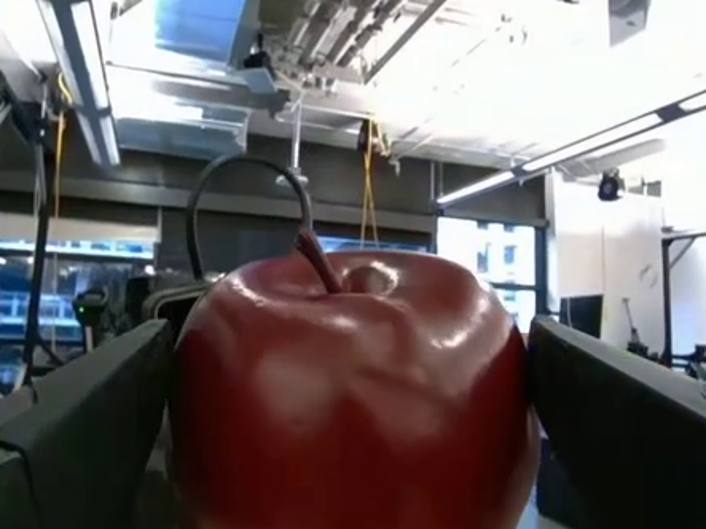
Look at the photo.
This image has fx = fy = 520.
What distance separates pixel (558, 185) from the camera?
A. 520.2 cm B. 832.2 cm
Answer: A
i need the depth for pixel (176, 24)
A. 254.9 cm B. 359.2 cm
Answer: A
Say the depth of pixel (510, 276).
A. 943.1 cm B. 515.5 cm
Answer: B
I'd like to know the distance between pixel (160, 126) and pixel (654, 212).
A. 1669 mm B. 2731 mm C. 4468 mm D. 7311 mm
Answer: C
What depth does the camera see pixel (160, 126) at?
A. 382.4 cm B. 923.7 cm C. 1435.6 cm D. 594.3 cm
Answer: A
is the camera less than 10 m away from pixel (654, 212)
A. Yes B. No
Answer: A
